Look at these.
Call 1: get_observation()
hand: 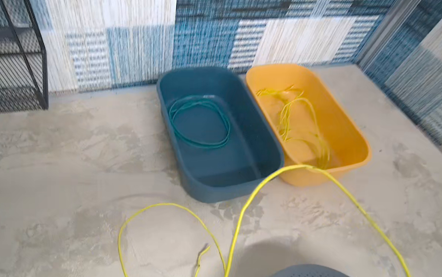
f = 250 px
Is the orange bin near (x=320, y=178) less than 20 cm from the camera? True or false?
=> false
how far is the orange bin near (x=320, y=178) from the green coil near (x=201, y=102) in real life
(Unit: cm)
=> 25.4 cm
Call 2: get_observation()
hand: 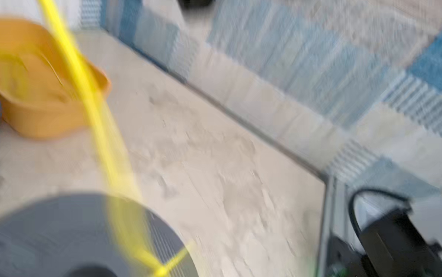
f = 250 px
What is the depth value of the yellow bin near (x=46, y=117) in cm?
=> 31.2 cm
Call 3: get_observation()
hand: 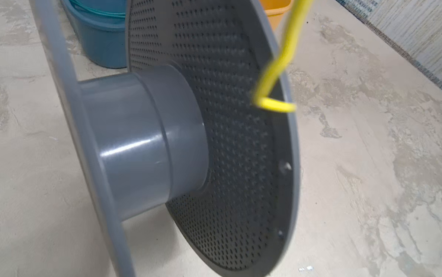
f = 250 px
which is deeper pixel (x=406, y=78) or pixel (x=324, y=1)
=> pixel (x=324, y=1)
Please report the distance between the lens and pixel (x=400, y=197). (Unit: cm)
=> 34.9 cm
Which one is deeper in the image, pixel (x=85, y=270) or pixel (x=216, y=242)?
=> pixel (x=85, y=270)
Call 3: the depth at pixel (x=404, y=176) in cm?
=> 37.3 cm
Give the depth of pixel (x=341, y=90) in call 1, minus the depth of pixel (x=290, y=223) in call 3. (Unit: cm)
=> 58.1 cm
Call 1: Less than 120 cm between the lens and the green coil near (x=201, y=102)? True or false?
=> true
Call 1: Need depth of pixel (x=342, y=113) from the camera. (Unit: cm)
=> 50.8 cm
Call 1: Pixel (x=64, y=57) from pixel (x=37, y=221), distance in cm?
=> 27.8 cm
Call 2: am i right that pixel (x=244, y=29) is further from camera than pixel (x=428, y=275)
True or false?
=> true
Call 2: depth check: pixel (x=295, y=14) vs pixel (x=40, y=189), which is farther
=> pixel (x=295, y=14)
